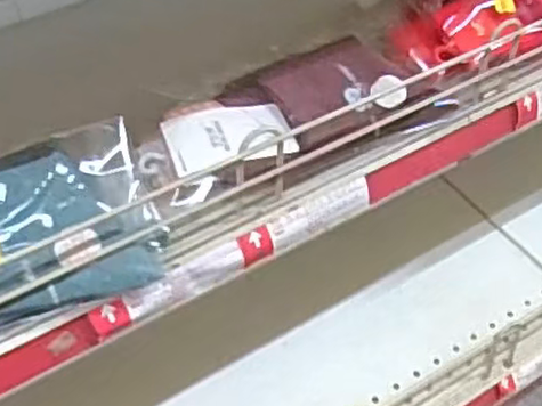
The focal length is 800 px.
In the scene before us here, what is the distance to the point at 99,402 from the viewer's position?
77.8cm

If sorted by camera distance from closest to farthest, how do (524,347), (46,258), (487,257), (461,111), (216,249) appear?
(46,258)
(216,249)
(461,111)
(524,347)
(487,257)

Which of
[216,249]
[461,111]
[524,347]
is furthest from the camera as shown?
[524,347]

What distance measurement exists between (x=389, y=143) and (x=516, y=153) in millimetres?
400

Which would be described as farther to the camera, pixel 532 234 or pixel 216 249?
pixel 532 234

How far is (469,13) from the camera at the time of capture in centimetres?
59.6

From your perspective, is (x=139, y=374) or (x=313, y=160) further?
(x=139, y=374)

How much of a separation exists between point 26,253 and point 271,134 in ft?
0.520

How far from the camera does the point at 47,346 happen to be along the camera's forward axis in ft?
1.575

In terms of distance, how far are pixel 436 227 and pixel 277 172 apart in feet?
1.284

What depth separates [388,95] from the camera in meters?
0.548

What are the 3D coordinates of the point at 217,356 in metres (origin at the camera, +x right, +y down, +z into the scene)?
(-0.053, 0.154, 0.809)

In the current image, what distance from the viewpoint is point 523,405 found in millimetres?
914

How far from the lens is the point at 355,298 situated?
2.636 ft

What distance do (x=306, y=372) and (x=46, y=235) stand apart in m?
0.349

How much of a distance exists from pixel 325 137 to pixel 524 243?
402mm

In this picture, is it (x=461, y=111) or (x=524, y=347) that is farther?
(x=524, y=347)

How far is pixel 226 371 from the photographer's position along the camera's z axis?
2.443 ft

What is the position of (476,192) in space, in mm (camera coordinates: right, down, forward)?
(228, -12, 881)

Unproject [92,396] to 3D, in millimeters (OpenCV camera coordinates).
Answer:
(-169, 184, 776)

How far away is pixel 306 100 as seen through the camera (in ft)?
1.806

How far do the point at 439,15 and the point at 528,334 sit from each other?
340mm

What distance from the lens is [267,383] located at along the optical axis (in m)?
0.735
